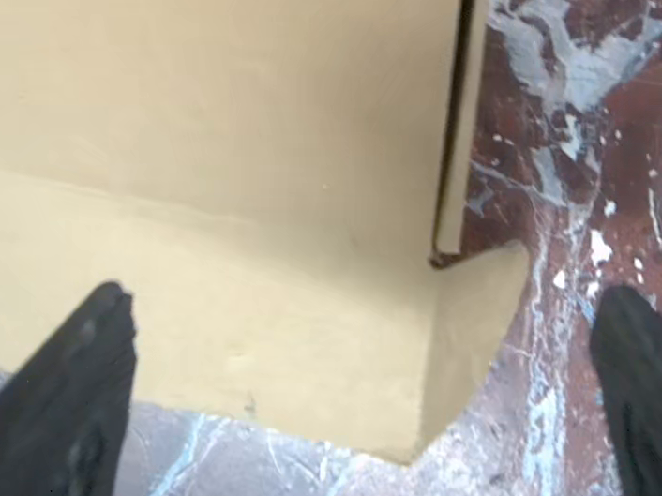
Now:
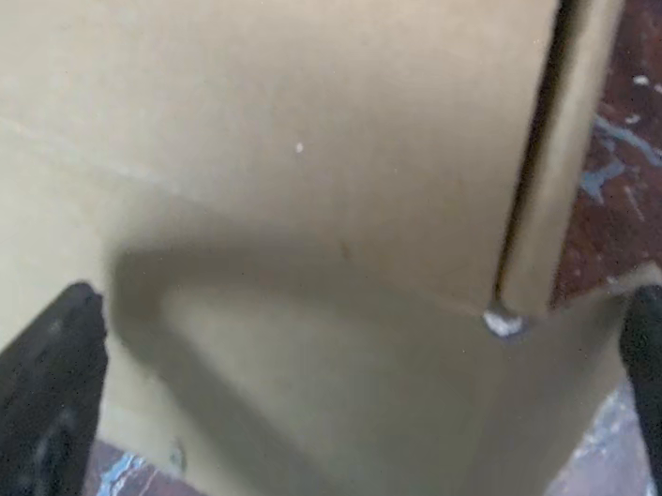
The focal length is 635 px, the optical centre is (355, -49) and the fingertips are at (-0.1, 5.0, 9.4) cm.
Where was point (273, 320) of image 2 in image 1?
[309, 298]
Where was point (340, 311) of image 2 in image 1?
[351, 282]
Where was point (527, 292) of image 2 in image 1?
[449, 242]
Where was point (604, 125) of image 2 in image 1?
[479, 167]
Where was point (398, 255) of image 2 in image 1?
[382, 237]
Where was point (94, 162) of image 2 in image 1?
[199, 216]
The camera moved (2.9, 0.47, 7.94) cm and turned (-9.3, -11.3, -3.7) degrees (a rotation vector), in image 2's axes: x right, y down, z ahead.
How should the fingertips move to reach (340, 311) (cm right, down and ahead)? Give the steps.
Same point in image 1: (351, 282)
Lens distortion: small, but non-square pixels can throw off triangulation
Depth by eye: about 8.6 cm
Right of the camera: about -0.2 cm
Down from the camera: about 4.6 cm
Offset = (right, down, depth) - fingertips = (-0.2, 4.6, 8.6) - (-0.1, 5.0, 9.4) = (-0.1, -0.4, -0.8) cm
Between the fingers? yes
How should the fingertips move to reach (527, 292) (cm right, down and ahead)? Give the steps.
Same point in image 1: (449, 242)
Lens distortion: small, but non-square pixels can throw off triangulation
Depth by eye: about 7.9 cm
Right of the camera: about 2.1 cm
Down from the camera: about 4.0 cm
Offset = (right, down, depth) - fingertips = (2.1, 4.0, 7.9) - (-0.1, 5.0, 9.4) = (2.2, -1.0, -1.5) cm
Between the fingers? maybe
